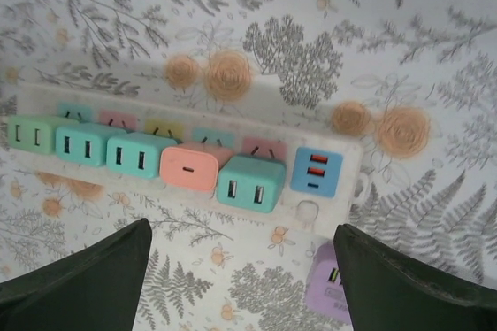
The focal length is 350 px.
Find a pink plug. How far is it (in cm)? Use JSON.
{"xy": [189, 165], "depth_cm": 23.7}
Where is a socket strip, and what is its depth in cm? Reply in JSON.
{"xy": [317, 215], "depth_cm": 26.8}
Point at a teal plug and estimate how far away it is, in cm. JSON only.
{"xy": [250, 181], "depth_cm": 22.5}
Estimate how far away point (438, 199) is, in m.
0.28
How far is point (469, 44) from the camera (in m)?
0.25
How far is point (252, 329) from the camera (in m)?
0.34
